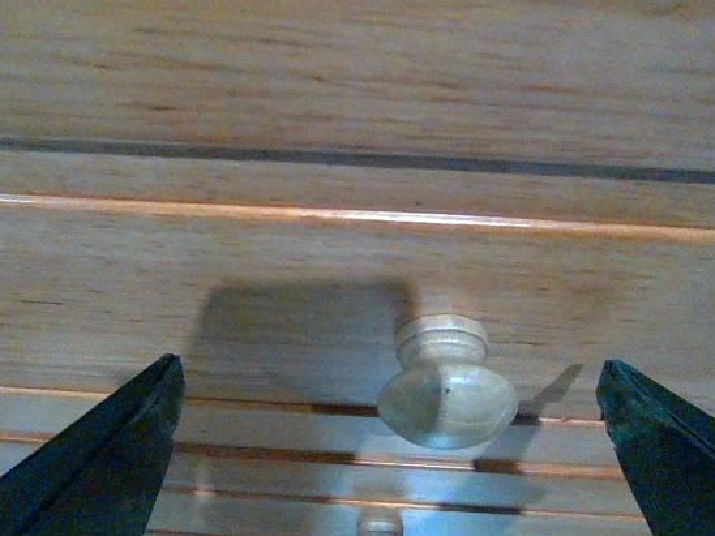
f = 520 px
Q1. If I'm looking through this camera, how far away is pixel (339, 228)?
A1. around 3.1 inches

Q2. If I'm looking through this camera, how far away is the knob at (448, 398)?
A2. around 3.4 inches

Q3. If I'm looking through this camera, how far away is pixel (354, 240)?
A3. around 3.2 inches

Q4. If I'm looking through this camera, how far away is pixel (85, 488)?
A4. around 2.7 inches

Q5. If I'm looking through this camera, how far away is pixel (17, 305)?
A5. around 3.9 inches

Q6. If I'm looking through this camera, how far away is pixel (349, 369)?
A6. around 4.4 inches

